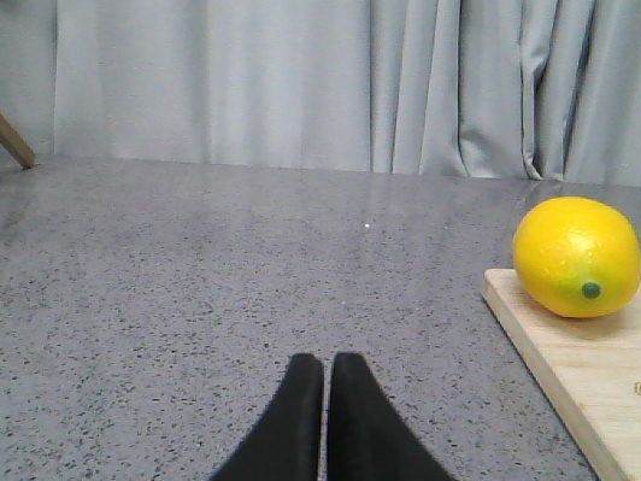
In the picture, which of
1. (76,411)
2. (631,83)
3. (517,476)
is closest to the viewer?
(517,476)

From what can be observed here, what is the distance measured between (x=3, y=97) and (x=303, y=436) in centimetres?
72.9

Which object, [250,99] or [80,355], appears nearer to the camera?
[80,355]

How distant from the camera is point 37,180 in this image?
1.998 ft

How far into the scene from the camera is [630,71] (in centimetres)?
69.2

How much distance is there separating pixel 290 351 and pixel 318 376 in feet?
0.746

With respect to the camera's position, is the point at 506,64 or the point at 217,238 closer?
the point at 217,238

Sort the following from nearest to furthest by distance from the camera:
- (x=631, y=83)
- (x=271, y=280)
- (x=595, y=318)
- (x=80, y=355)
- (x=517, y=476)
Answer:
(x=517, y=476) → (x=80, y=355) → (x=595, y=318) → (x=271, y=280) → (x=631, y=83)

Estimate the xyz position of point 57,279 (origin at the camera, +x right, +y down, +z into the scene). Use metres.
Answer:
(-0.173, 0.025, 0.396)

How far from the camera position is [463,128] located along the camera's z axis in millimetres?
717

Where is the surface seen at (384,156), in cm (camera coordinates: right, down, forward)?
(7.9, -10.4, 72.4)

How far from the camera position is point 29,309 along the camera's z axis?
357 mm

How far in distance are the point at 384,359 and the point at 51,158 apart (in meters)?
0.534

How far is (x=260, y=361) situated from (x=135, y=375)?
0.063 m

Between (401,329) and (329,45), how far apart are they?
1.393 feet

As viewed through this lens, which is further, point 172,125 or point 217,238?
point 172,125

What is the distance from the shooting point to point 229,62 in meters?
0.684

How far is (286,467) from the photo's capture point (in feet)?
0.248

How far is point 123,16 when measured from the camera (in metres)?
0.657

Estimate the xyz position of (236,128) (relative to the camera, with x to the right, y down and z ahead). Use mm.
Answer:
(-100, -135, 712)

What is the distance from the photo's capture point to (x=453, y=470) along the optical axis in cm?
24.7

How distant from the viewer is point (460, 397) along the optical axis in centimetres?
29.4

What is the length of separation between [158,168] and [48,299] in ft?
1.095
